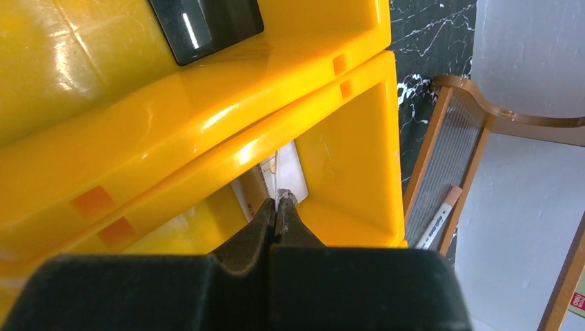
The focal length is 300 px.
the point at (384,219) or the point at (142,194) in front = The point at (142,194)
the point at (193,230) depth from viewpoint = 172 millimetres
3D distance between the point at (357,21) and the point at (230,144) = 78 millimetres
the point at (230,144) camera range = 88 millimetres
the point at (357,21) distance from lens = 122 millimetres
